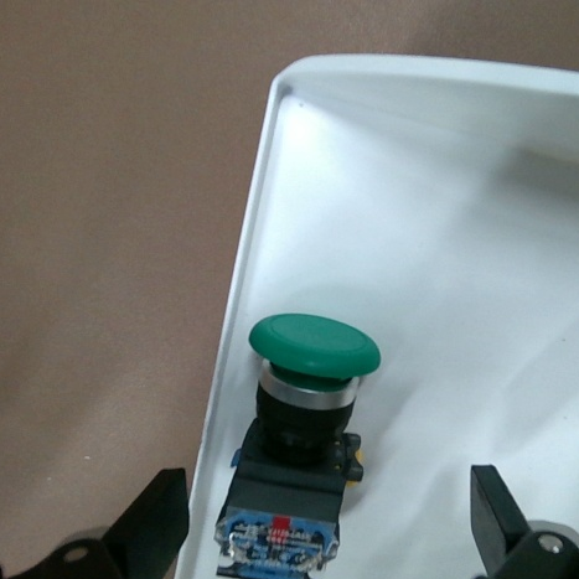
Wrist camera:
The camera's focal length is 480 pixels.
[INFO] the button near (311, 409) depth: 15.2 centimetres
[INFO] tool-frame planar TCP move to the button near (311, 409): left by 0.5 centimetres, up by 2.6 centimetres
